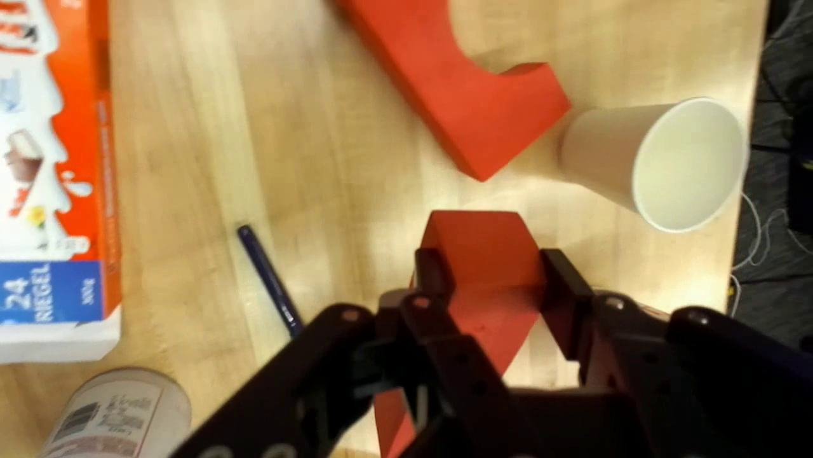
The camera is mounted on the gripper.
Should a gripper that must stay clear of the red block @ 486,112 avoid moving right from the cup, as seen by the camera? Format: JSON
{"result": "no"}
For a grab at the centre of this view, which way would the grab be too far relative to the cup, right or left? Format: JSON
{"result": "left"}
